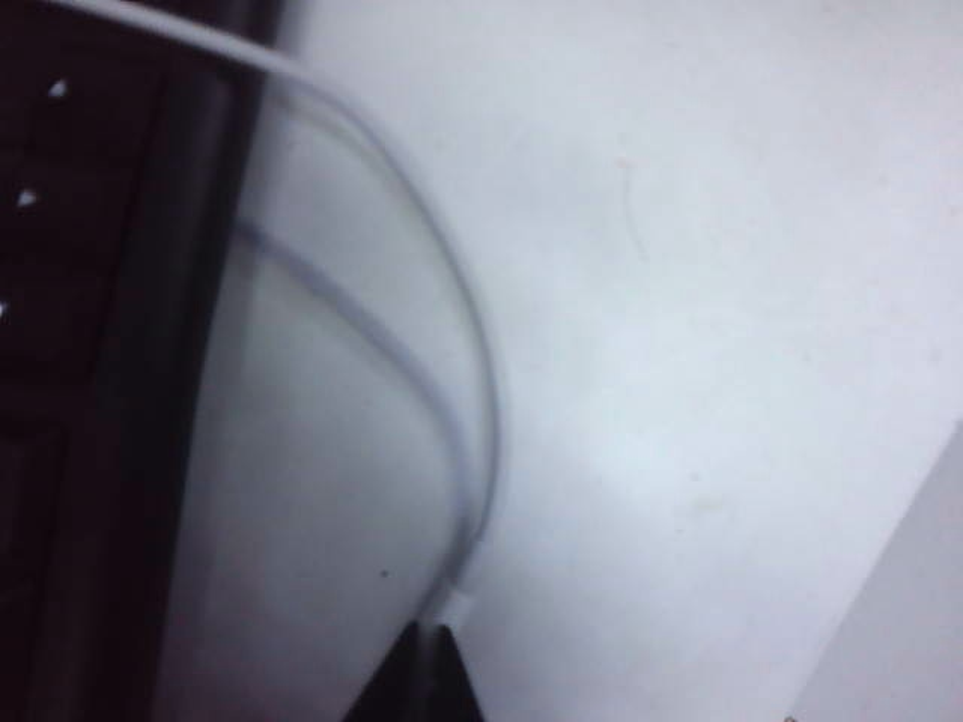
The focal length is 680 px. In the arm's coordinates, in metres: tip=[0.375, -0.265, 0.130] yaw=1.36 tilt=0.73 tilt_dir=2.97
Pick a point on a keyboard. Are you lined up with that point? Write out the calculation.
Keyboard: pixel (125, 127)
Going straight down, the gripper lands at: (452, 601)
Gap right in the image ~ -0.062 m
Gap up in the image ~ 0.085 m
Image right, in the arm's axes = (cos(yaw), sin(yaw)) = (cos(1.36), sin(1.36)) = (0.209, 0.978)
Image up, in the arm's axes = (-sin(yaw), cos(yaw)) = (-0.978, 0.209)
Move = gap right * image right + gap up * image up = -0.062 * (0.209, 0.978) + 0.085 * (-0.978, 0.209) = (-0.096, -0.043) m
Target = tip + move = (0.375, -0.265) + (-0.096, -0.043) = (0.279, -0.308) m
Distance to move = sqrt((-0.096)**2 + (-0.043)**2) = 0.105 m
Lined up (within 0.02 m)? 0.105 >= 0.02, so no
